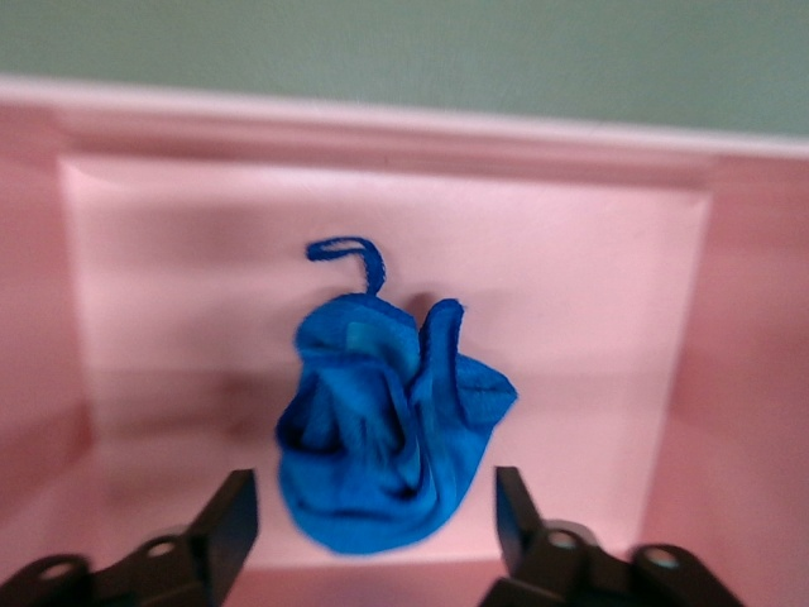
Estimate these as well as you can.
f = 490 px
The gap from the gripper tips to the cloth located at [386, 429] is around 40 mm.
